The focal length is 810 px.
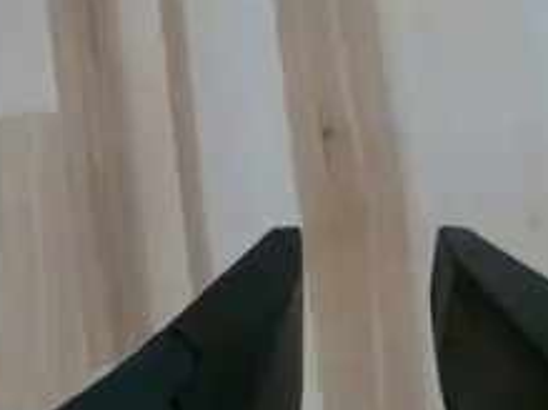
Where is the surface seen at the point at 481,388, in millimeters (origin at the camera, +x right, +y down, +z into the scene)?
(22, 19, 87)

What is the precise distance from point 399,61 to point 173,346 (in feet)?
0.783

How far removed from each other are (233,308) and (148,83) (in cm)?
24.0

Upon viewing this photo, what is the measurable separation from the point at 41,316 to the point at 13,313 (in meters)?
0.011

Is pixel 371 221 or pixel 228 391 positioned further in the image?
pixel 371 221

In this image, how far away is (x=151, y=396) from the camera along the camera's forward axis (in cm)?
6.5

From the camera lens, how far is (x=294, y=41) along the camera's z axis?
0.301 metres

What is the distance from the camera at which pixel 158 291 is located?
0.315 metres

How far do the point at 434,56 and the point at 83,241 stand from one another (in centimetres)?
14.9

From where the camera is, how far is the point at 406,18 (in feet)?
0.968

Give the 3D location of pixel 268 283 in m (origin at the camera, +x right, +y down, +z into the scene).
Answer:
(0.000, 0.008, 0.088)

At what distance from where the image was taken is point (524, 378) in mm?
75

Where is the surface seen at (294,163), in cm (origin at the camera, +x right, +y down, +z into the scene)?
(0.8, -1.6, 30.4)

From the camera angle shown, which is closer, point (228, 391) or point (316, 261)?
point (228, 391)

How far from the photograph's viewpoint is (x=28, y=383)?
32.4 centimetres

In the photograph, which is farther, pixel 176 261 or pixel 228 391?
pixel 176 261

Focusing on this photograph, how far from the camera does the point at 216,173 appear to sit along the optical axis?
30.9cm

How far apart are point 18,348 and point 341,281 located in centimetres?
12.8

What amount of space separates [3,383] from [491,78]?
8.61 inches

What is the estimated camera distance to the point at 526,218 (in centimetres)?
29.4

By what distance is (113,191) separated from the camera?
1.032 ft
